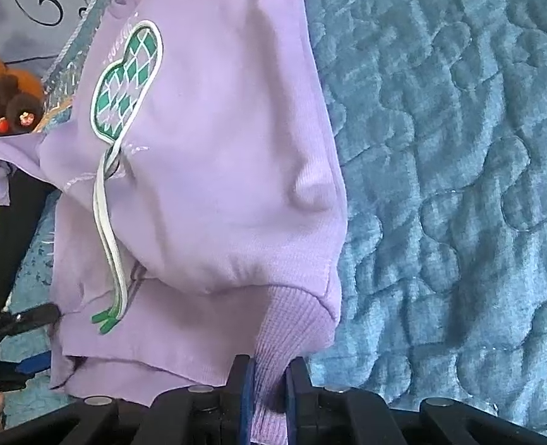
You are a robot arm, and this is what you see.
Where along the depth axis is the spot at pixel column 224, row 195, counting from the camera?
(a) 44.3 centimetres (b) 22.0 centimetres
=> b
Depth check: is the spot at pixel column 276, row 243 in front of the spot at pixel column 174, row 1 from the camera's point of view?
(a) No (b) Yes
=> b
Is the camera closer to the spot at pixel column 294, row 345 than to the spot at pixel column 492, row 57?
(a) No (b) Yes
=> b
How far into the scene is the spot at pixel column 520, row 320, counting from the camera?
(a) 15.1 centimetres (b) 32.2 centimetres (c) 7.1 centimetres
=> a
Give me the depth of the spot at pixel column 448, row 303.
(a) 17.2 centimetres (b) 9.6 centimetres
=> a
